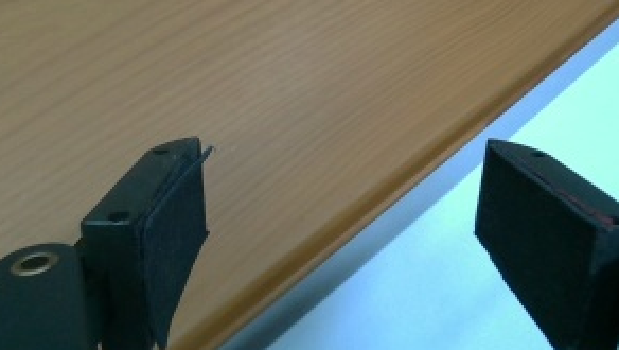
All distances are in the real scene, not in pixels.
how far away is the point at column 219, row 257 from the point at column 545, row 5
~17.6 centimetres
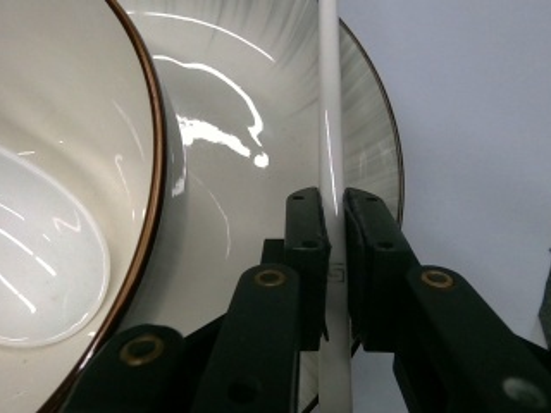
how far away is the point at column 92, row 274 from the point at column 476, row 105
~15.3 centimetres
